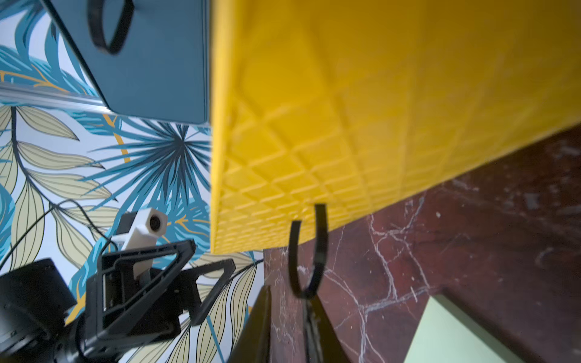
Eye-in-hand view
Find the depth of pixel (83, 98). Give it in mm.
623 mm, roughly.
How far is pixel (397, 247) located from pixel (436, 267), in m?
Roughly 0.032 m.
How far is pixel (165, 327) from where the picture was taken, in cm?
I'd estimate 21.2 cm.
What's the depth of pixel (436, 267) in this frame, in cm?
About 13.6 cm.
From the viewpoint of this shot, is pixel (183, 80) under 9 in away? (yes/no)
Yes
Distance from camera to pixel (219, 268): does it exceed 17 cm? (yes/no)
Yes
